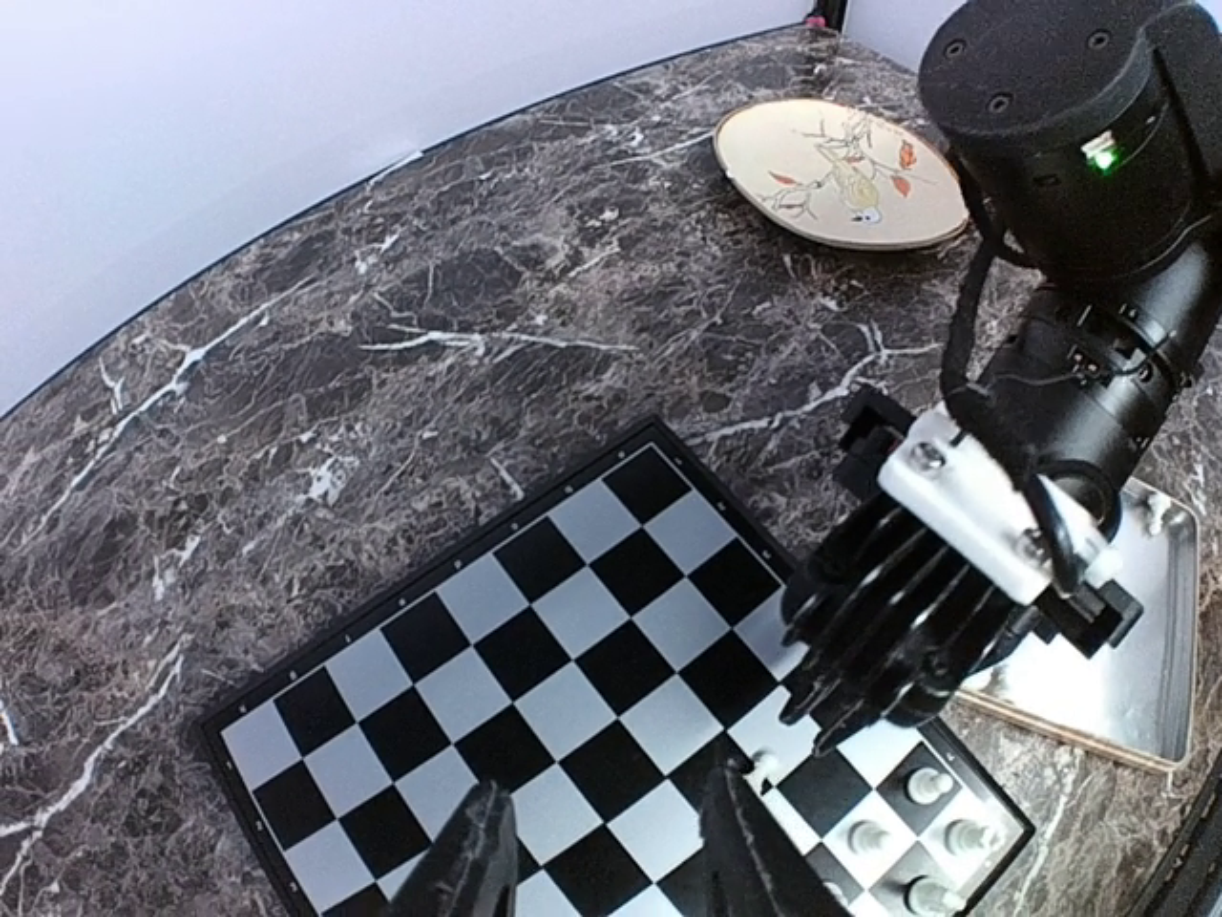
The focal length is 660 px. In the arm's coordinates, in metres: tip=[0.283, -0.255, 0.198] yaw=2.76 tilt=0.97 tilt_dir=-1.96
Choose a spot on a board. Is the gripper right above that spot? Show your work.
Board: pixel (587, 650)
Going straight down, the gripper lands at: (610, 818)
Error right in the picture ~ -0.008 m
Error up in the picture ~ 0.072 m
Picture right, in the arm's axes = (cos(yaw), sin(yaw)) = (cos(2.76), sin(2.76)) = (-0.928, 0.372)
Picture up, in the arm's axes = (-sin(yaw), cos(yaw)) = (-0.372, -0.928)
Move = error right * picture right + error up * picture up = -0.008 * (-0.928, 0.372) + 0.072 * (-0.372, -0.928) = (-0.019, -0.070) m
Target = tip + move = (0.283, -0.255) + (-0.019, -0.070) = (0.264, -0.325) m
Distance to move = sqrt((-0.019)**2 + (-0.070)**2) = 0.073 m
Lined up (within 0.02 m)? 0.073 >= 0.02, so no
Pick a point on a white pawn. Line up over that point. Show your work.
White pawn: pixel (930, 784)
Going straight down, the gripper lands at: (610, 818)
Error right in the picture ~ 0.134 m
Error up in the picture ~ 0.000 m
Picture right, in the arm's axes = (cos(yaw), sin(yaw)) = (cos(2.76), sin(2.76)) = (-0.928, 0.372)
Picture up, in the arm's axes = (-sin(yaw), cos(yaw)) = (-0.372, -0.928)
Move = error right * picture right + error up * picture up = 0.134 * (-0.928, 0.372) + 0.000 * (-0.372, -0.928) = (-0.124, 0.050) m
Target = tip + move = (0.283, -0.255) + (-0.124, 0.050) = (0.159, -0.205) m
Distance to move = sqrt((-0.124)**2 + 0.050**2) = 0.134 m
Already lined up (within 0.02 m)? 0.134 >= 0.02, so no
